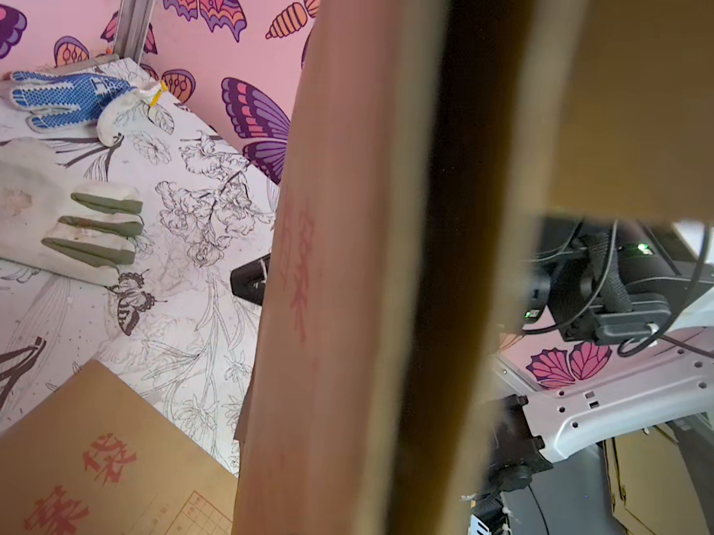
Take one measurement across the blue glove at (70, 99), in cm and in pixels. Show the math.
True span ≈ 7.3 cm
Edges: (70, 125), (72, 74)
Span in the image = √((72 − 70)² + (125 − 74)²) = 51 px
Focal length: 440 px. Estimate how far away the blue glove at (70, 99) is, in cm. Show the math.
Depth = focal length × true span ÷ span in the image = 440 × 7.3 ÷ 51 = 63.0 cm
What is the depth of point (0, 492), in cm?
34.5
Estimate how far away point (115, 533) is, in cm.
37.1
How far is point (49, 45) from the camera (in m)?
0.63
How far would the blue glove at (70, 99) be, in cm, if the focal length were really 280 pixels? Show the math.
Depth = focal length × true span ÷ span in the image = 280 × 7.3 ÷ 51 = 40.1 cm
